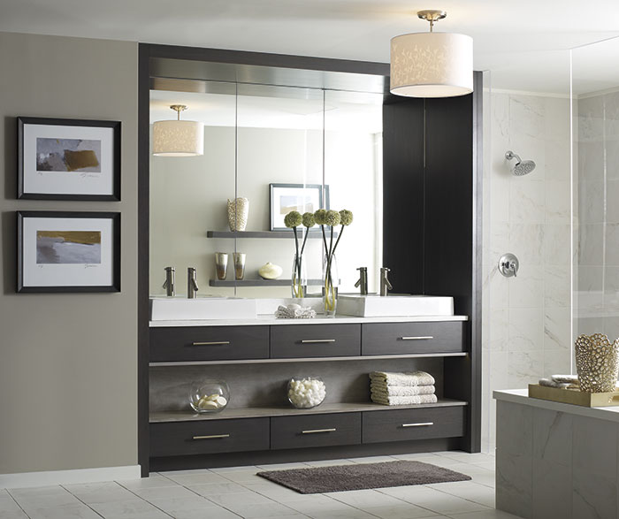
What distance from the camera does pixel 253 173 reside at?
5.27m

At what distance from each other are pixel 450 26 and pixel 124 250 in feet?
6.34

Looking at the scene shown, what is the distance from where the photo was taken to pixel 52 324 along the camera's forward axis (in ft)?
14.7

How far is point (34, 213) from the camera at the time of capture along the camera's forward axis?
442 cm

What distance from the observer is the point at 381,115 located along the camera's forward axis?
5.68m

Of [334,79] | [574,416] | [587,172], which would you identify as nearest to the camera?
[574,416]

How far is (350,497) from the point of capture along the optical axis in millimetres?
4219

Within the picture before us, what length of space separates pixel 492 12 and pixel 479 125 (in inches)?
48.3

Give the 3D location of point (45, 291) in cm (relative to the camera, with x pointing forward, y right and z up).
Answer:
(444, -127, -15)

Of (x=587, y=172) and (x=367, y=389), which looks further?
(x=367, y=389)

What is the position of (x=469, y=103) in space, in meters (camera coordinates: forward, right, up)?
(5.31, 0.93, 0.90)

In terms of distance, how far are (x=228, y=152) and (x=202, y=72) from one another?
49 centimetres

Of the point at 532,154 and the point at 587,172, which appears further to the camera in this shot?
the point at 532,154

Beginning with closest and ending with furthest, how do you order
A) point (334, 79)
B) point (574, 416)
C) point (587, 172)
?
point (574, 416) → point (587, 172) → point (334, 79)

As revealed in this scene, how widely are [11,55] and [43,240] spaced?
0.90 metres

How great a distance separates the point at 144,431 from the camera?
464 cm

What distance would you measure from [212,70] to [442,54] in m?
1.43

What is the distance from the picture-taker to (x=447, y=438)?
213 inches

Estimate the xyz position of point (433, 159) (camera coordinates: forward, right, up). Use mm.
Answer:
(5598, 755, 608)

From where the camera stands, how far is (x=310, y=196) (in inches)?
215

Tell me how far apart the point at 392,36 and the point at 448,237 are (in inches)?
55.4

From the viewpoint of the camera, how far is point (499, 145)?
218 inches
